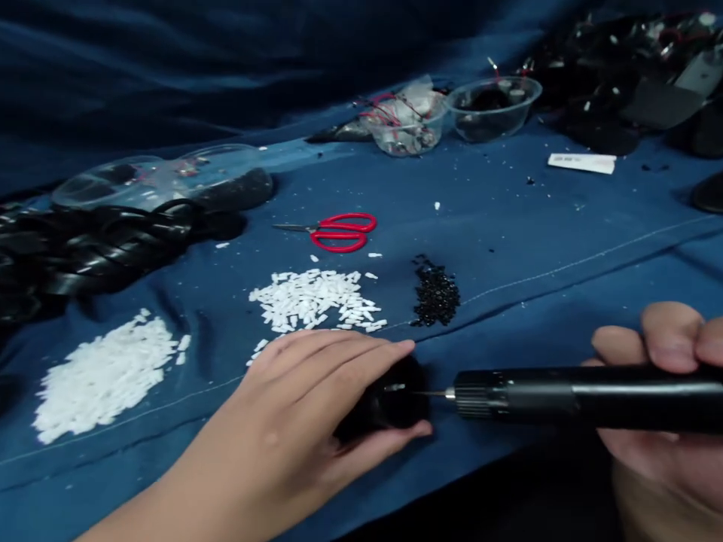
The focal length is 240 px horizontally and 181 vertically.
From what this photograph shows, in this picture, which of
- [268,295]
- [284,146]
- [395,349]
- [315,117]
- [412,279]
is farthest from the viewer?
[284,146]

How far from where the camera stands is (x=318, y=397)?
0.136 m

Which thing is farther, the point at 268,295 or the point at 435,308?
the point at 268,295

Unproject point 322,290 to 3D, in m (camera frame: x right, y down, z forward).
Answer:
(-0.036, 0.027, 0.261)

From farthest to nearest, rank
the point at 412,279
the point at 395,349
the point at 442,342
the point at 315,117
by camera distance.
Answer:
the point at 315,117 > the point at 412,279 > the point at 442,342 > the point at 395,349

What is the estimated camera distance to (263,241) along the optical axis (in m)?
0.341

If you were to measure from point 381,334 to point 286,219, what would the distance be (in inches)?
9.73

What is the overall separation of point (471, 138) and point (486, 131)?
0.026 meters

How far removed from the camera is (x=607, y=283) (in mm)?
173

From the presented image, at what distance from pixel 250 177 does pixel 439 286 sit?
1.168 ft

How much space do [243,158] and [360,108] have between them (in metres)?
0.248

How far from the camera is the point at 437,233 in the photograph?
27.0cm

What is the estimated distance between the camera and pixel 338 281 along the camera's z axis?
0.866ft

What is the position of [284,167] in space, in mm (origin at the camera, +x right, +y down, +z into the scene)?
(-126, -238, 451)

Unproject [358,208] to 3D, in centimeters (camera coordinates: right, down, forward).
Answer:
(-0.2, -11.4, 33.4)

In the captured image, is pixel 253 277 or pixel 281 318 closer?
pixel 281 318

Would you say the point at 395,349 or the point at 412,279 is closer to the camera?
the point at 395,349

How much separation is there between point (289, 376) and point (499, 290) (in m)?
0.189

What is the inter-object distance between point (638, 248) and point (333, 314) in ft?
1.042

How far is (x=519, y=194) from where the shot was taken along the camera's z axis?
26.9 cm

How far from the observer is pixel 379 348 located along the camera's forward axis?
6.15 inches

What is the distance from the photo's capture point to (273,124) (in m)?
0.424

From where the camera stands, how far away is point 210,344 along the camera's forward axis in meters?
0.262
